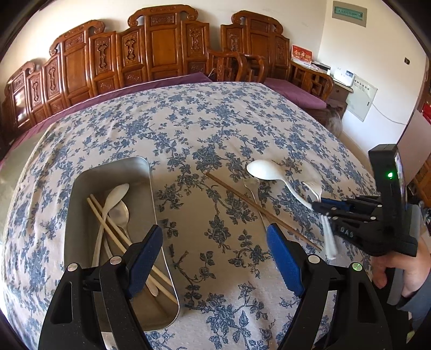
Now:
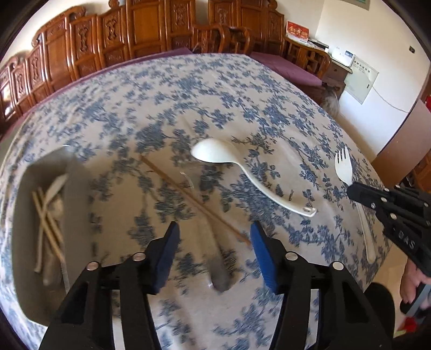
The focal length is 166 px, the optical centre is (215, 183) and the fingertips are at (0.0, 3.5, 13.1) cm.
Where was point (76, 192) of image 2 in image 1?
[155, 199]
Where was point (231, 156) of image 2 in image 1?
[279, 175]
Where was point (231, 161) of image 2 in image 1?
[279, 178]
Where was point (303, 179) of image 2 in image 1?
[324, 191]
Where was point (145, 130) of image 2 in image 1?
[201, 152]
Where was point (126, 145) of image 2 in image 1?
[186, 163]
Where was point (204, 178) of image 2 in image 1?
[259, 191]
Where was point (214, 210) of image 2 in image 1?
[272, 213]
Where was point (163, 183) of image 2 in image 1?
[228, 194]
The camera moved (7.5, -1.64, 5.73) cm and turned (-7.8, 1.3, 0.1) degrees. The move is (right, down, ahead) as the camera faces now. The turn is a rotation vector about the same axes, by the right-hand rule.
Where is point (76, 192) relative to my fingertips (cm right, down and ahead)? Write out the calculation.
In image 1: (155, 199)
Lens distortion: too large to triangulate
Depth ≈ 13.5 cm
Right of the camera ≈ -15.2 cm
Down from the camera ≈ 1.0 cm
Offset = (right, down, depth) - fingertips = (-15.2, 1.0, 13.5) - (0.0, 3.5, 13.1) = (-15.2, -2.5, 0.4) cm
Between the fingers? no
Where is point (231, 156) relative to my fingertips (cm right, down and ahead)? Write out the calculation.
In image 1: (279, 175)
Lens distortion: too large to triangulate
Depth ≈ 18.7 cm
Right of the camera = (x - centre x) × depth / focal length = (231 - 215) × 18.7 / 166 = 1.8 cm
Down from the camera = (y - centre y) × depth / focal length = (156 - 183) × 18.7 / 166 = -3.0 cm
Offset = (right, down, depth) - fingertips = (1.8, -3.0, 18.7) - (0.0, 3.5, 13.1) = (1.8, -6.5, 5.6) cm
Between the fingers? no
